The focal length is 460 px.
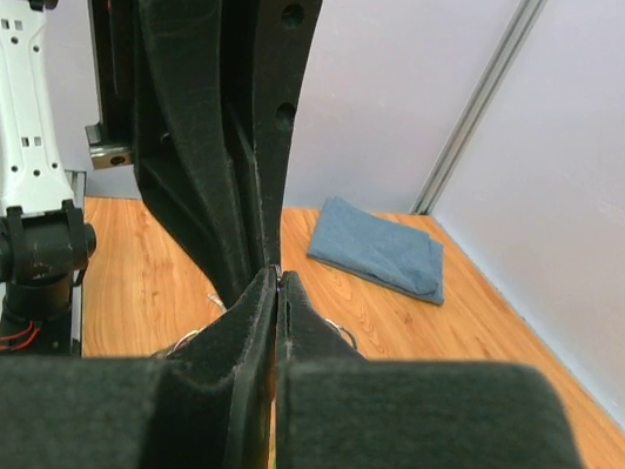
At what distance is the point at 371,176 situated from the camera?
984 millimetres

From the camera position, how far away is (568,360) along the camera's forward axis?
2.510 feet

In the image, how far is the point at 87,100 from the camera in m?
0.680

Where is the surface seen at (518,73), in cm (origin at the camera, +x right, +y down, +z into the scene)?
(39.3, -30.7, 87.0)

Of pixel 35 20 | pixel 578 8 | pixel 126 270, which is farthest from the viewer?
pixel 578 8

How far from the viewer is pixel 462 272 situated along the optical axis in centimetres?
89.4

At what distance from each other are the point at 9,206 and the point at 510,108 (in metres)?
0.847

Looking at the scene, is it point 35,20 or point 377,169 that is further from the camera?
point 377,169

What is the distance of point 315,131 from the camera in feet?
2.831

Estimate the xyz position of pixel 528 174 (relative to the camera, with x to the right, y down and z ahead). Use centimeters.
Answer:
(39.9, -11.1, 85.2)

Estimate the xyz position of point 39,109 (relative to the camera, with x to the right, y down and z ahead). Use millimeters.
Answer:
(-258, -117, 417)

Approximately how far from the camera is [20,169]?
410 millimetres

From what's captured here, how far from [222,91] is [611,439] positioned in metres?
0.757

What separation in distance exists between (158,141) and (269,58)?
0.178 feet

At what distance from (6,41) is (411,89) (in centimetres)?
68.4

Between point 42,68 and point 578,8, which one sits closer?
point 42,68

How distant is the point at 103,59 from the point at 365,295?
0.632 m

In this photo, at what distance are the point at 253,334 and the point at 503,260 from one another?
0.891 metres

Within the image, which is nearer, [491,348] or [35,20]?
[35,20]

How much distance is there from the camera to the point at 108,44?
144 mm

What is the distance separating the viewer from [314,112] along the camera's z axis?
837 millimetres

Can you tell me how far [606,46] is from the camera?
729mm

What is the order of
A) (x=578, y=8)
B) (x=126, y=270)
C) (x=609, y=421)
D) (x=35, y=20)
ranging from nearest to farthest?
(x=35, y=20)
(x=126, y=270)
(x=609, y=421)
(x=578, y=8)
